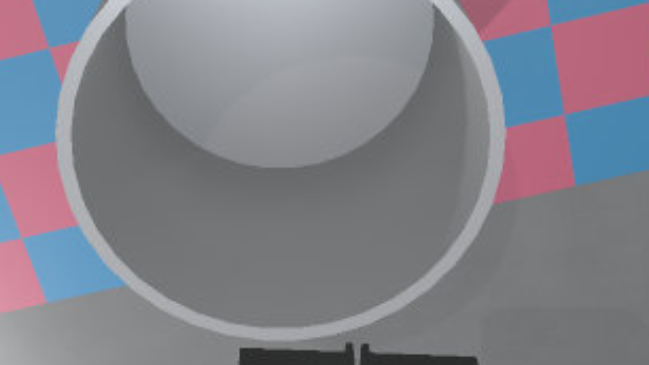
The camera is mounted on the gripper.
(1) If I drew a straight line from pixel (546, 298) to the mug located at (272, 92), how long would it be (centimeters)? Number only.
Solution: 10.8
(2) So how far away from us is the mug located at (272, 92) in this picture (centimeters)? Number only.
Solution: 29.2
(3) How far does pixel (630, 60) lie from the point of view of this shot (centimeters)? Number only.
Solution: 29.7
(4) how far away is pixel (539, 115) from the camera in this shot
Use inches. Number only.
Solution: 11.9
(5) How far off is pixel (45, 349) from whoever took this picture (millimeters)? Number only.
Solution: 332
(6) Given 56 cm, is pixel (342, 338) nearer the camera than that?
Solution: yes
